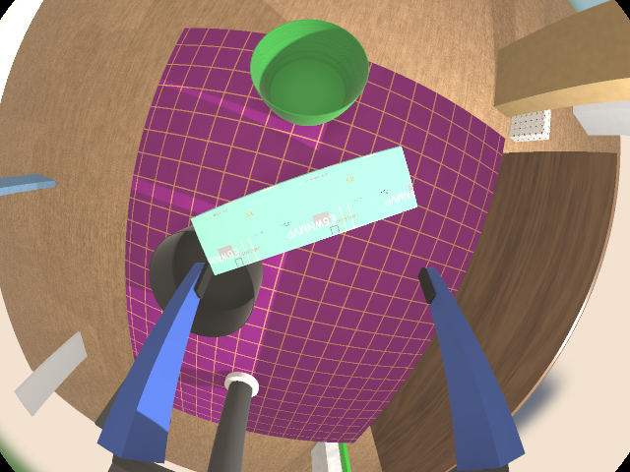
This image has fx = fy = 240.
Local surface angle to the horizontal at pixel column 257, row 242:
0°
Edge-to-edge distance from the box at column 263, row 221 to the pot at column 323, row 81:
7.0 cm
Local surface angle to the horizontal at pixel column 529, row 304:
90°
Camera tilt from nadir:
14°
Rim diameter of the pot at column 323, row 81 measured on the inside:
16.1 cm
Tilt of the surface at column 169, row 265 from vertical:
2°
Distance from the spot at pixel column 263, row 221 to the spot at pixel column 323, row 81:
33.8 cm
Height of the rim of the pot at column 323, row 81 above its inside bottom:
11.4 cm
